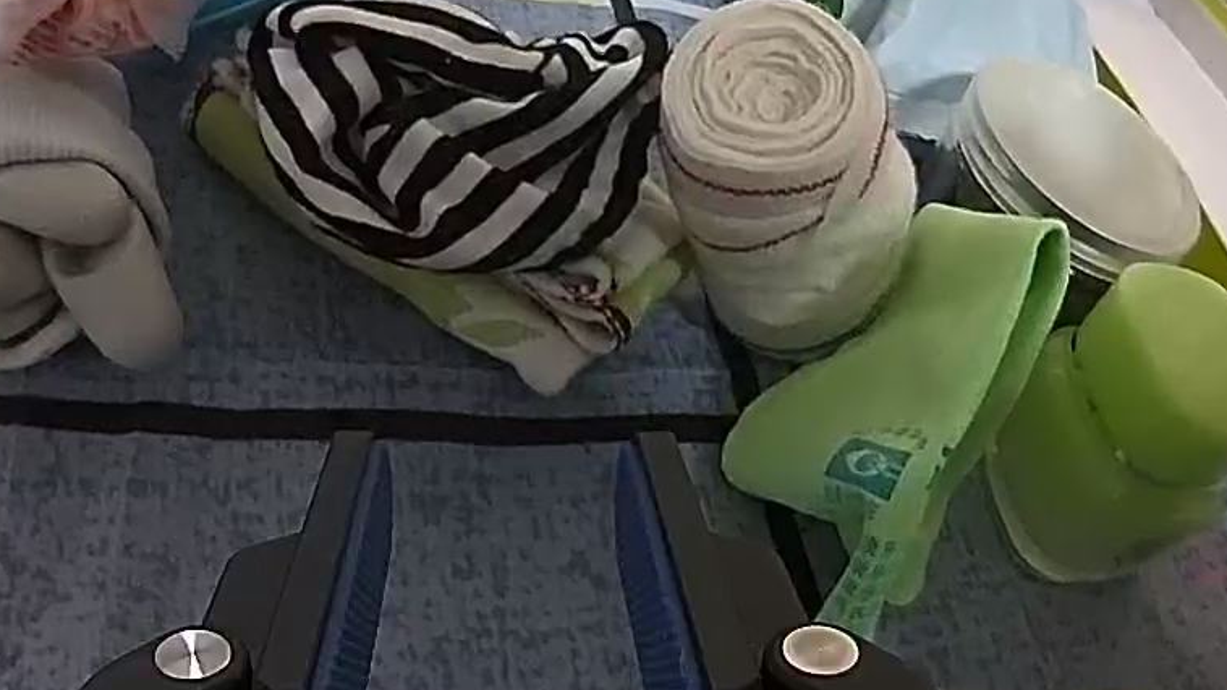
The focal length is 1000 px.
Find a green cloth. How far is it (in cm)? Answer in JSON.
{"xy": [865, 436], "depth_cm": 16.0}
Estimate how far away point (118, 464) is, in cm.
17.3
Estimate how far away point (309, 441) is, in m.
0.18
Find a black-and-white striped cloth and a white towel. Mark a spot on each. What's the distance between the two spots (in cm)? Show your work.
Black-and-white striped cloth: at (441, 143), depth ≈ 17.6 cm
White towel: at (784, 157), depth ≈ 16.6 cm
Difference across the image ≈ 5.9 cm
Depth difference = 17.6 - 16.6 = 1.0 cm
Total distance = sqrt(difference across the image^2 + depth difference^2) = sqrt(5.9^2 + 1.0^2) = 6.0 cm
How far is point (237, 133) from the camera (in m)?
0.21
